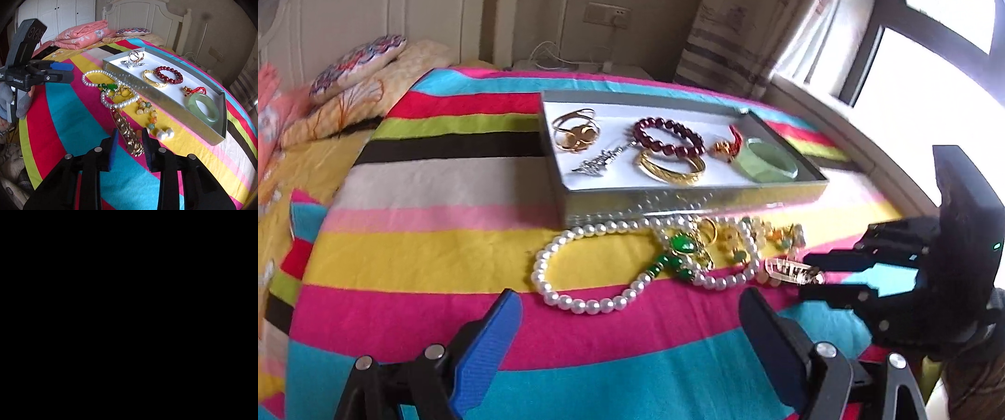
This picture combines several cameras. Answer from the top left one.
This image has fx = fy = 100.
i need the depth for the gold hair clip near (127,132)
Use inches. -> about 4.9 inches
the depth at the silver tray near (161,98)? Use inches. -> about 5.9 inches
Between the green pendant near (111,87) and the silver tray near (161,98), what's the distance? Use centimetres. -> about 8.9 centimetres
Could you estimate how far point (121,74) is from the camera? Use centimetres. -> about 18.4 centimetres
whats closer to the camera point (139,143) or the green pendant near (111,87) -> point (139,143)
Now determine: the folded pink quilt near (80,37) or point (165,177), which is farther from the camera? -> the folded pink quilt near (80,37)
